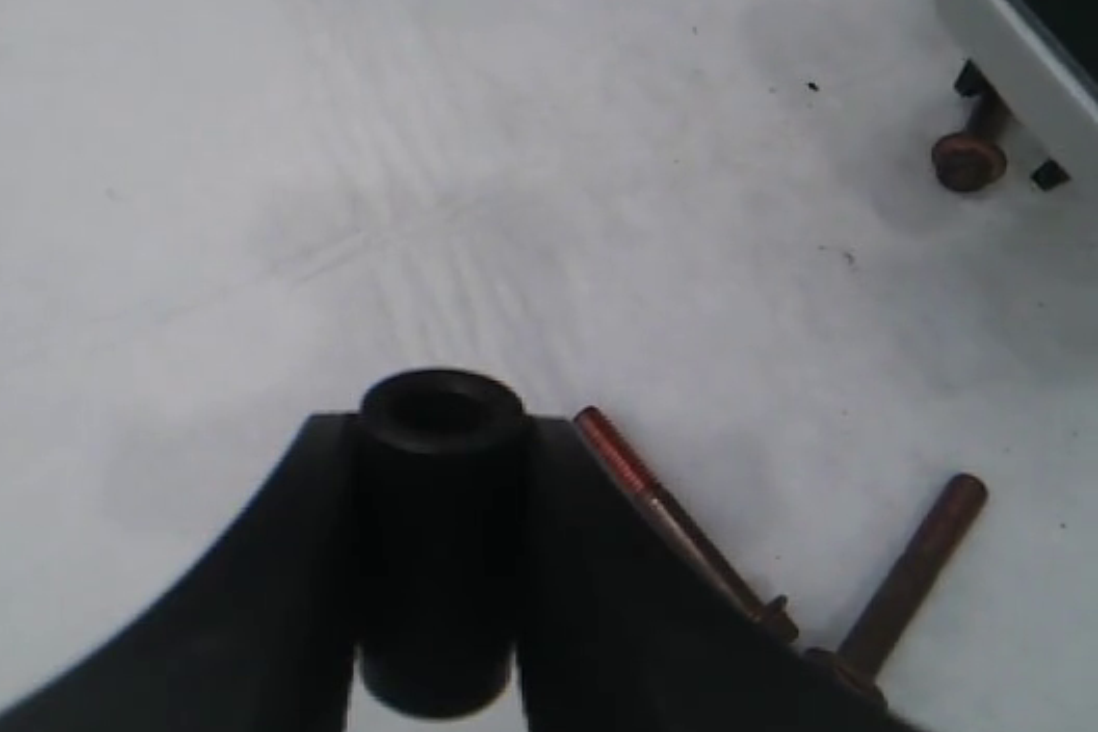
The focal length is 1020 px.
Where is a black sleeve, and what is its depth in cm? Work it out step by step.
Position in the image: (439, 572)
Opposite edges: (423, 718), (451, 368)
Size in pixels = √((451 − 423)² + (718 − 368)²) = 351 px
Real size ≈ 3.8 cm
Distance from the camera = focal length × real size / size in pixels = 1020 × 3.8 / 351 = 11.0 cm
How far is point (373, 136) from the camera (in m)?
0.329
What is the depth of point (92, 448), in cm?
28.3
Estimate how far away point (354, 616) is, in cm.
10.8
